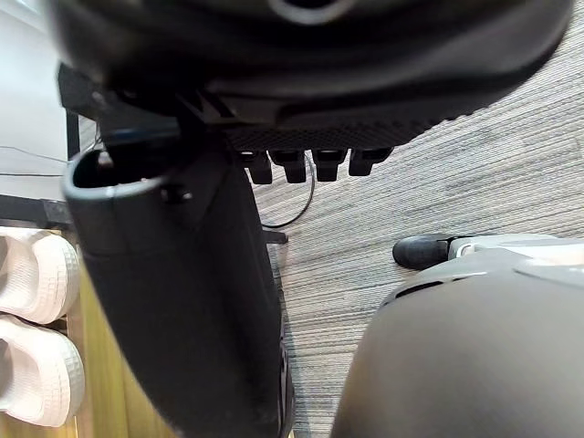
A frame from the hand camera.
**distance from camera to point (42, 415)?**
22.3 centimetres

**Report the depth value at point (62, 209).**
27.9 centimetres

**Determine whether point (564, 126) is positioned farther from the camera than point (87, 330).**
Yes

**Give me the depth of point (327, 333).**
61.5 centimetres

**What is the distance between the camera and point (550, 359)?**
7.5 centimetres

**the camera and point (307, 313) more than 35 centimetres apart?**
Yes

